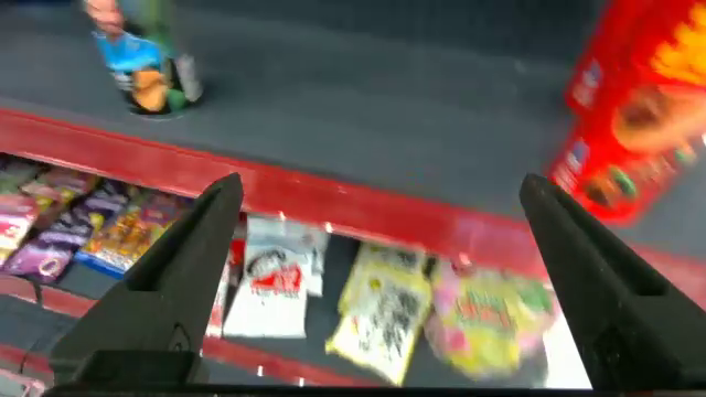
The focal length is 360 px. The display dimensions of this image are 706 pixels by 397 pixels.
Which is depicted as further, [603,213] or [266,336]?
[266,336]

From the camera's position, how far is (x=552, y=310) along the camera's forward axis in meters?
0.479

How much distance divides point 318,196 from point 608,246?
19.8 cm

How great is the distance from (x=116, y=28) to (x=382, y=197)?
216mm

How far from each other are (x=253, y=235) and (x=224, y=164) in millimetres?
426

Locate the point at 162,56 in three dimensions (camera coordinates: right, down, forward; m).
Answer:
(-0.141, -0.107, 0.266)

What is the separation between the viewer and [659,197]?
0.854 feet

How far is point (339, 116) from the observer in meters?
0.326

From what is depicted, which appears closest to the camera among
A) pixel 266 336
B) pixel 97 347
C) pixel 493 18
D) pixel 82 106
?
pixel 97 347

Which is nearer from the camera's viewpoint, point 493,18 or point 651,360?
point 651,360

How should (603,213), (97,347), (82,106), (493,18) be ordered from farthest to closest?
(493,18), (82,106), (603,213), (97,347)

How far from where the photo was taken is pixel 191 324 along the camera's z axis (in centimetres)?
8.8

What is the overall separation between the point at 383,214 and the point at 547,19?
337 mm

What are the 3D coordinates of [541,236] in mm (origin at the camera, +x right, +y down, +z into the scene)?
(61, 12, 117)

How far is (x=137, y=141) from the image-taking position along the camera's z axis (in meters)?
0.285

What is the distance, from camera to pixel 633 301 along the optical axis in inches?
2.92

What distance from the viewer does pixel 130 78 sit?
26.9 centimetres

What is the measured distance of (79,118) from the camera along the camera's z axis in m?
0.306

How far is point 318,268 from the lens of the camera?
2.211 feet

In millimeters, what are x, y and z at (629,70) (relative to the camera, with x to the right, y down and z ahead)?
(151, -72, 196)

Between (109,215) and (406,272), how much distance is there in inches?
24.44

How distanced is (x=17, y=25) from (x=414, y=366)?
735 mm

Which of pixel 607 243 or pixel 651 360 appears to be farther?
pixel 607 243
